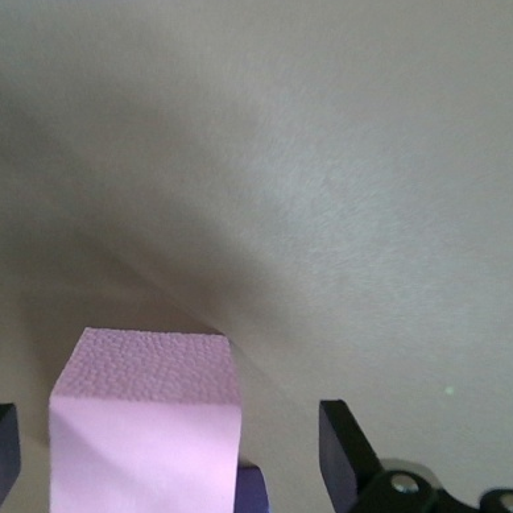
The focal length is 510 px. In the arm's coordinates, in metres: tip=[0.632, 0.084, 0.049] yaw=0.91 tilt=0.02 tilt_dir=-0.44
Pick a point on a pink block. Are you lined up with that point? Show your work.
Pink block: pixel (147, 420)
Where the gripper would land: (169, 408)
Offset right in the picture ≈ -0.007 m
Offset up in the picture ≈ -0.001 m
Picture right, in the arm's axes = (cos(yaw), sin(yaw)) = (cos(0.91), sin(0.91)) = (0.614, 0.790)
Picture up, in the arm's axes = (-sin(yaw), cos(yaw)) = (-0.790, 0.614)
Move = offset right × picture right + offset up × picture up = -0.007 × (0.614, 0.790) + (-0.001) × (-0.790, 0.614) = (-0.004, -0.006) m
New position = tip + move = (0.632, 0.084) + (-0.004, -0.006) = (0.628, 0.078) m
Length of the move = √((-0.004)² + (-0.006)²) = 0.007 m
Lined up (within 0.02 m)? 0.007 < 0.02, so yes
